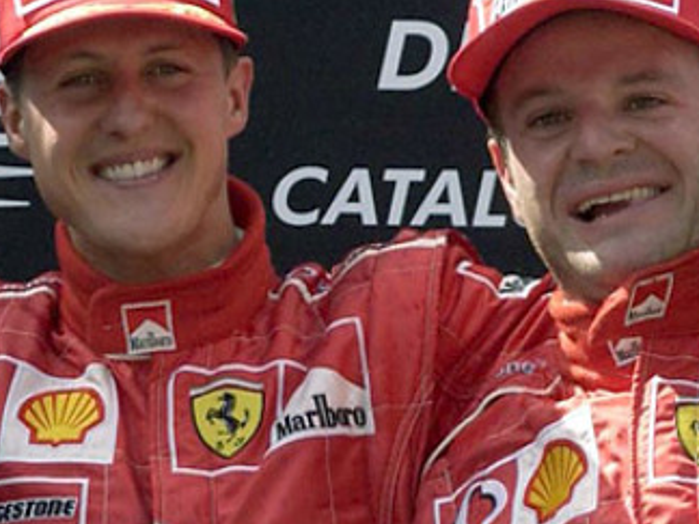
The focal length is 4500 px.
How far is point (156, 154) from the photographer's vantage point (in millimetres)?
5667

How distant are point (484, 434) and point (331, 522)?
22 centimetres

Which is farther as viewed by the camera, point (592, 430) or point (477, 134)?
point (477, 134)

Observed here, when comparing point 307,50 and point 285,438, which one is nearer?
point 285,438

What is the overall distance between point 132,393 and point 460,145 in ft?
4.90

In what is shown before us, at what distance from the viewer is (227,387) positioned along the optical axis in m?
5.54

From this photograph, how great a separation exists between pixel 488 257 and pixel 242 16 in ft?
1.76

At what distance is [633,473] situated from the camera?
200 inches

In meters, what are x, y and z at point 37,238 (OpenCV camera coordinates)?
(-0.48, -0.04, 6.89)

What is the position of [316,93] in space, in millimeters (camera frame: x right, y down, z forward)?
(-51, -258, 6909)

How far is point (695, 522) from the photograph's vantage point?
4.95 meters

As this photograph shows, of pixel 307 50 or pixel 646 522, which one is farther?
pixel 307 50

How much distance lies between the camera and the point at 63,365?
5.68 meters

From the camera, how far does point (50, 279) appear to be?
19.9ft

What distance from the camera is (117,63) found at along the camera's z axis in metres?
5.71

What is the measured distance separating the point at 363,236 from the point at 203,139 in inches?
50.1

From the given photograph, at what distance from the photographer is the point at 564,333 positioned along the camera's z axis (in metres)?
5.44

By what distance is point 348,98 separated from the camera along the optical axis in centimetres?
691

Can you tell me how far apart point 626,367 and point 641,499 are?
0.26 m

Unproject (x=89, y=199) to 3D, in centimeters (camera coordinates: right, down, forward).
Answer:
(-33, -8, 564)

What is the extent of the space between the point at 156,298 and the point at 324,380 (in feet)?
0.78
